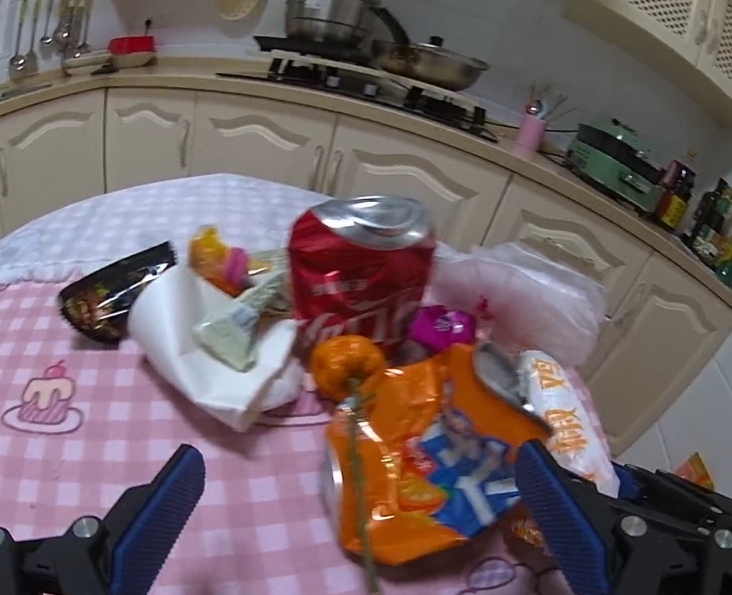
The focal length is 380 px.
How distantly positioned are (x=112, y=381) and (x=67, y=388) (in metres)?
0.029

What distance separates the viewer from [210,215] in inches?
13.75

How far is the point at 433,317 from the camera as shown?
0.224 meters

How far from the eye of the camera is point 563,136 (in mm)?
1116

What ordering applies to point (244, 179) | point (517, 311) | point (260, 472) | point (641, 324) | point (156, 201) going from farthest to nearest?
point (641, 324) → point (244, 179) → point (156, 201) → point (517, 311) → point (260, 472)

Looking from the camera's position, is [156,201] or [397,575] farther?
[156,201]

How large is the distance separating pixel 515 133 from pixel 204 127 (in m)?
0.964

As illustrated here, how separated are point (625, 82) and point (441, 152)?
2.973 feet

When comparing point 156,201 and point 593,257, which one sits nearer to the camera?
point 156,201

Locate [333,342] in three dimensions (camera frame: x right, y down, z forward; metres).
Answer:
(-0.017, 0.023, 0.195)

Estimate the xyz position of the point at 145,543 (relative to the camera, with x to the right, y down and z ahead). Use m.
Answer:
(-0.051, 0.055, 0.063)

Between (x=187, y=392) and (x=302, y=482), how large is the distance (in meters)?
0.068

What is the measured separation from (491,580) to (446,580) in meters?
0.024

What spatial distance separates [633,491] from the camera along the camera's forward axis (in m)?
0.141

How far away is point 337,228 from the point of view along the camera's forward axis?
0.603 feet

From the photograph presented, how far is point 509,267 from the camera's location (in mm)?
204

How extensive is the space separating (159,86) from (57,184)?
434 mm

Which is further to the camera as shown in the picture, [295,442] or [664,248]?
[664,248]

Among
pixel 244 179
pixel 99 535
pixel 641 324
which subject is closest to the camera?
pixel 99 535

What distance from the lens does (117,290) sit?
0.204 metres

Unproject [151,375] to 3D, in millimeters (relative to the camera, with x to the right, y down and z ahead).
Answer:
(-121, 41, 186)

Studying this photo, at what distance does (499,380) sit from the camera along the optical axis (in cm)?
14.3

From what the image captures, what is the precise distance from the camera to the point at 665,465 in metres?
0.804
